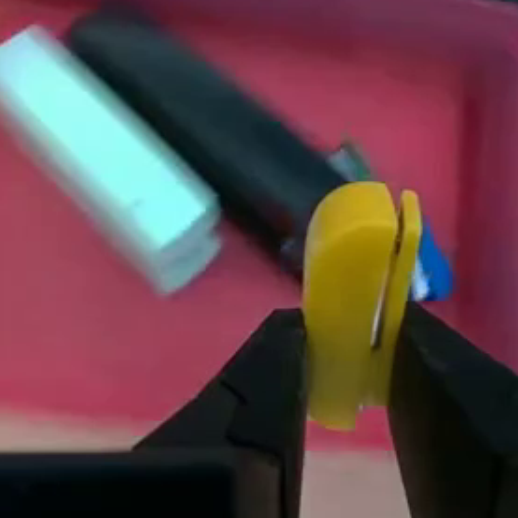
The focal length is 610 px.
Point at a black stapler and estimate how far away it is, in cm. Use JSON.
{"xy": [215, 135], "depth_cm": 24.8}
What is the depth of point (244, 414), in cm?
6.5
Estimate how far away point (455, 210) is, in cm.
31.4
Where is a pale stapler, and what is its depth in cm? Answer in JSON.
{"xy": [96, 163], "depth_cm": 23.0}
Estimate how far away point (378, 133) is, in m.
0.319
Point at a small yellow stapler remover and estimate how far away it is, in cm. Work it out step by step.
Pixel: (358, 287)
Edge pixels: (303, 301), (404, 310)
Size in pixels = √((404 − 303)² + (310 − 301)²) = 101 px
Real size ≈ 1.5 cm
Distance = focal length × real size ÷ size in pixels = 610 × 1.5 ÷ 101 = 9.1 cm
